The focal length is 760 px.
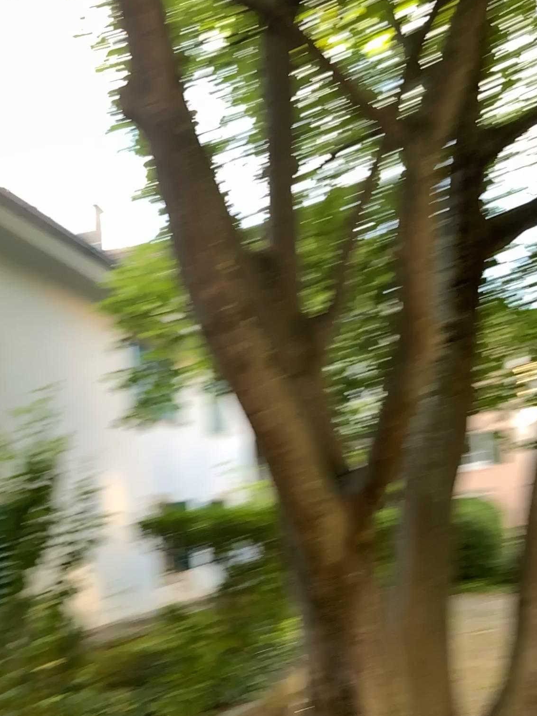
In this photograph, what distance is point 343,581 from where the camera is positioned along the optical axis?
3317mm

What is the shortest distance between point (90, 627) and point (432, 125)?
3.31 m

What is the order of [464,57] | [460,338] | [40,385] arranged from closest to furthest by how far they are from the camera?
[464,57]
[460,338]
[40,385]

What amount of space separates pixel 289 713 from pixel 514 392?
2.21 metres

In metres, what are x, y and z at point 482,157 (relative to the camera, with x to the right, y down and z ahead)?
(0.68, -0.64, 2.46)

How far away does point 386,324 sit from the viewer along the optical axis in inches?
138

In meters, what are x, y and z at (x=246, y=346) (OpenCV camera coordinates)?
(-0.07, -0.04, 2.64)

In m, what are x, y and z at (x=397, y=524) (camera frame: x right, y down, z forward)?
(0.53, 0.69, 3.15)

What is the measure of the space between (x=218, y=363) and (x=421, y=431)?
0.82 metres

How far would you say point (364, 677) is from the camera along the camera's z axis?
3436 millimetres

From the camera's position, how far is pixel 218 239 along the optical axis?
2652 millimetres

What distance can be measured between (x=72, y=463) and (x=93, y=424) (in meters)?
0.32

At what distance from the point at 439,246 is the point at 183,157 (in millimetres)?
934

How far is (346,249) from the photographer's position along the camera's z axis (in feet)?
11.6

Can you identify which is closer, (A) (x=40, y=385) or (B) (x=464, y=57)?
(B) (x=464, y=57)

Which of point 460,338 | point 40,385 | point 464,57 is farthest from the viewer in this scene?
point 40,385

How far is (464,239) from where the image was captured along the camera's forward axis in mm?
2531

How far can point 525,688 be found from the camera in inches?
134

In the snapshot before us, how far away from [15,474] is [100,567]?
73 cm

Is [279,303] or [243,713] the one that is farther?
[243,713]

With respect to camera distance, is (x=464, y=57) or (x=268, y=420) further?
(x=268, y=420)

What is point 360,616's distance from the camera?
3.38 metres

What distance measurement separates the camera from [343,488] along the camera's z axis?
2.94m
